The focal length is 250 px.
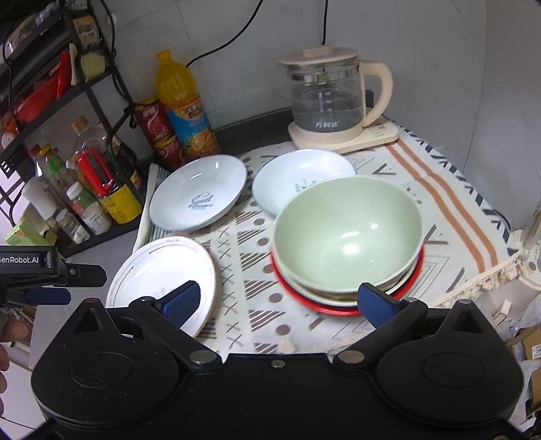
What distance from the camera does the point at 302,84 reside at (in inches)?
15.59

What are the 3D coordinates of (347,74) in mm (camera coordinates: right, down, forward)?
(122, -260, 375)

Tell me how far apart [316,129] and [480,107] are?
82.2cm

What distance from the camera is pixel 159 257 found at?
0.378m

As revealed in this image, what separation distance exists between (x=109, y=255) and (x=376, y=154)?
1.939 feet

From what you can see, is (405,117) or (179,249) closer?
(179,249)

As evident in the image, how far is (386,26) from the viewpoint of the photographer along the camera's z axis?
17.90 inches

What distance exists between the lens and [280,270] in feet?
0.795

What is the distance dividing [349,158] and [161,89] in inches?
15.66

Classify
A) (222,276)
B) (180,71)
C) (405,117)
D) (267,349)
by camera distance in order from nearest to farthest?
(267,349), (222,276), (180,71), (405,117)

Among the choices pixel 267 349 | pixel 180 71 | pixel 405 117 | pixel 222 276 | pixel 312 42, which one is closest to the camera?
pixel 267 349

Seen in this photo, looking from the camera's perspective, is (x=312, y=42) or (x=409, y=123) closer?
(x=312, y=42)

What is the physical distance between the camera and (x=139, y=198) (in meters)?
0.424

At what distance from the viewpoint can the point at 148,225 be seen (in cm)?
42.9

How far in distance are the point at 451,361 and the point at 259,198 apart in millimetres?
374

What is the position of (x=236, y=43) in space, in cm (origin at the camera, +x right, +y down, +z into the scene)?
(-9.1, -39.4, 44.4)

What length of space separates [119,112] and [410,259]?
2.048 feet

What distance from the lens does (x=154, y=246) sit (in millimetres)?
383

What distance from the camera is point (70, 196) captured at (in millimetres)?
394

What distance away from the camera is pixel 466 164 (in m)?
0.900

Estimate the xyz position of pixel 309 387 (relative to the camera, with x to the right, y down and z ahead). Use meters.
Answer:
(0.007, 0.036, 0.047)

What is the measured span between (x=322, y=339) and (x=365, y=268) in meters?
0.097

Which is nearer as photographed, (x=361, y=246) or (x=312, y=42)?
(x=361, y=246)
